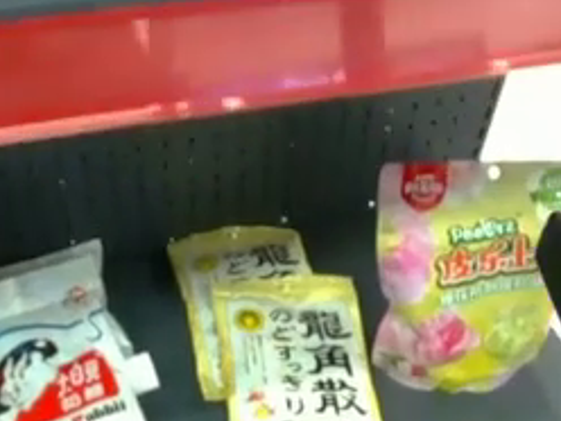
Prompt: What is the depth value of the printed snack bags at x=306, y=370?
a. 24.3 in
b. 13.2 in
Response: a.

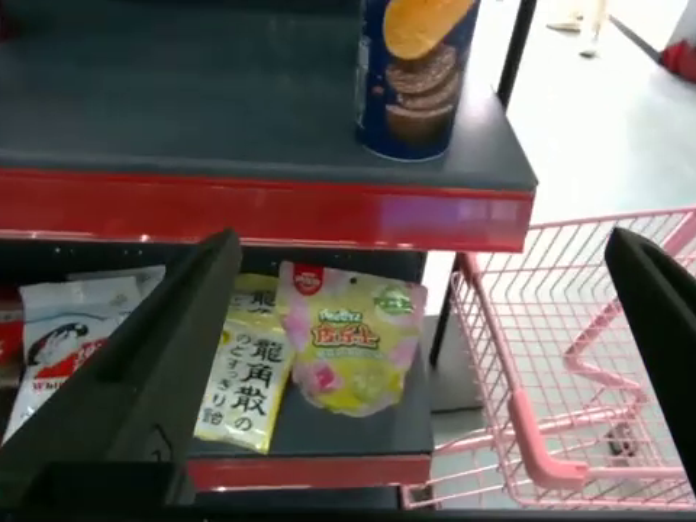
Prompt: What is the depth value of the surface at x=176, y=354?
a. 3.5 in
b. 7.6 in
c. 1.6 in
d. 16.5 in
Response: a.

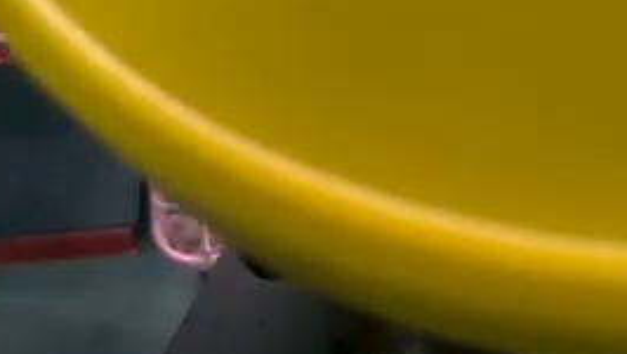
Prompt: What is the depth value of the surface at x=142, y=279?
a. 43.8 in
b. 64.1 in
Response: a.

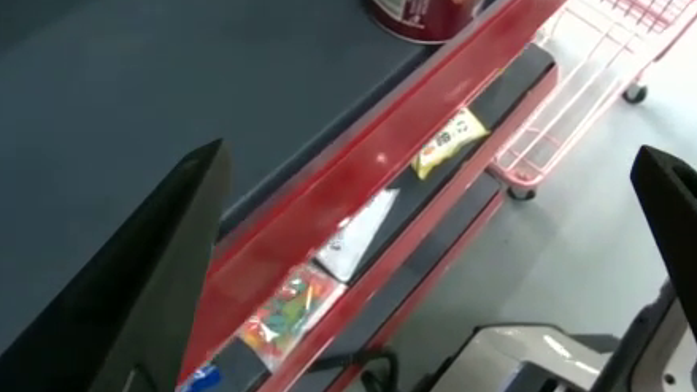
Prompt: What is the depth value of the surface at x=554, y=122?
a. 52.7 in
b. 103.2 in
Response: a.

